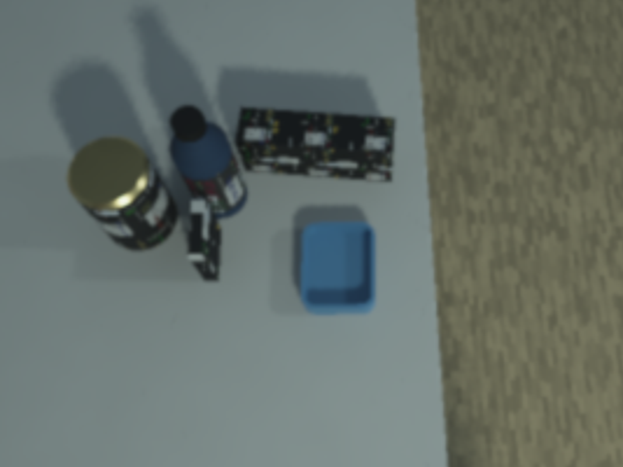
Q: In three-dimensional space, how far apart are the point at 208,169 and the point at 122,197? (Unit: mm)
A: 79
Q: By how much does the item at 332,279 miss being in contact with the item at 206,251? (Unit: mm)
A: 84
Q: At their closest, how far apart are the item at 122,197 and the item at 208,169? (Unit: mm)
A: 20
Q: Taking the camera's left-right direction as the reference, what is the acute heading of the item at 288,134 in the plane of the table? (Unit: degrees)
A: 7
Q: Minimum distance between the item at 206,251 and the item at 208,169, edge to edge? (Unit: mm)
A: 12
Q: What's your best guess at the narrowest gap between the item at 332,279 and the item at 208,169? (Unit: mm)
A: 74
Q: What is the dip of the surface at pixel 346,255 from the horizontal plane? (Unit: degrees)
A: 0
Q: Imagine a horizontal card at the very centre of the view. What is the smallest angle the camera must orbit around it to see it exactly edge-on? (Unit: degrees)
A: 67
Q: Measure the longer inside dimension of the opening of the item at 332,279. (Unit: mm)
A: 82
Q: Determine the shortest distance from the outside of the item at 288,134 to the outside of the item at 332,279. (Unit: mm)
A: 56
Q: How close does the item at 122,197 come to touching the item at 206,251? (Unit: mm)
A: 32
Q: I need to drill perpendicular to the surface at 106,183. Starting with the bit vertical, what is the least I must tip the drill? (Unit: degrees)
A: 0
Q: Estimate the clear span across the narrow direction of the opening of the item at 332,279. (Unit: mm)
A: 64
